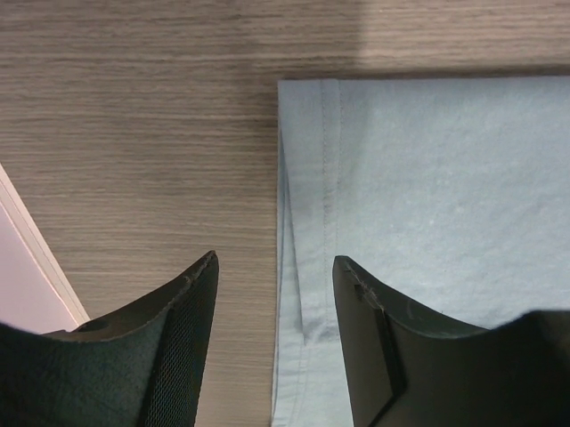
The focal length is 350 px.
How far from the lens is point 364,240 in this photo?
0.610 ft

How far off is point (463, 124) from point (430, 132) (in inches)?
0.52

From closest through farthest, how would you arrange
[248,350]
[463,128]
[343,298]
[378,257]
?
[343,298], [463,128], [378,257], [248,350]

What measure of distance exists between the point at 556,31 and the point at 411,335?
12.8 cm

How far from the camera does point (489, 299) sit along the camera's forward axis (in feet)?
0.690

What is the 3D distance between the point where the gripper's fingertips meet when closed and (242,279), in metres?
0.067

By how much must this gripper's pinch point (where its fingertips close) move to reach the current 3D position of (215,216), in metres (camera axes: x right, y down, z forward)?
(-0.033, -0.018, 0.031)

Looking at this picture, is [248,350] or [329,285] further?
[248,350]

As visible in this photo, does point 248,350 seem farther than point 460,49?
Yes

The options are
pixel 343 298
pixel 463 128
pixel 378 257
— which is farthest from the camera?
pixel 378 257

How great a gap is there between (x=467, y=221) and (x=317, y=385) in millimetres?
185

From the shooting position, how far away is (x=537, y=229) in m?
0.177

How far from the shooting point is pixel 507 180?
16.0 cm

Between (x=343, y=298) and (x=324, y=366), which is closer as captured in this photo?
(x=343, y=298)

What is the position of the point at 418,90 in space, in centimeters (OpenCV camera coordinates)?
(5.2, -4.9, 13.7)

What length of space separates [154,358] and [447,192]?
14.6 centimetres

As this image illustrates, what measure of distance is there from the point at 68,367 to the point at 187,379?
5.5 cm

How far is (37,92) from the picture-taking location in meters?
0.143

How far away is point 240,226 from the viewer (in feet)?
0.602

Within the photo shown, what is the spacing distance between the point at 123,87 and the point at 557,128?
17.9 centimetres

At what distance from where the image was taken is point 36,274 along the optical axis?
21.4cm

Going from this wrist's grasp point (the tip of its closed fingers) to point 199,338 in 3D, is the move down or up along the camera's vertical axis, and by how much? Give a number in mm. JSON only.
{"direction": "down", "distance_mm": 21}

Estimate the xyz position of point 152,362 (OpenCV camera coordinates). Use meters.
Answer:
(-0.027, 0.030, 0.070)

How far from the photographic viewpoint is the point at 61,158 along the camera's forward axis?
0.162 metres

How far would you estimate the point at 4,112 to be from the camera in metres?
0.149

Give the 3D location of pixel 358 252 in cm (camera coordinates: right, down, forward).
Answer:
(4.0, 2.0, 19.1)

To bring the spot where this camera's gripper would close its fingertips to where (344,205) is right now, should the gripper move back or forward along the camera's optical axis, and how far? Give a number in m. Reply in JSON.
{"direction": "forward", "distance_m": 0.023}
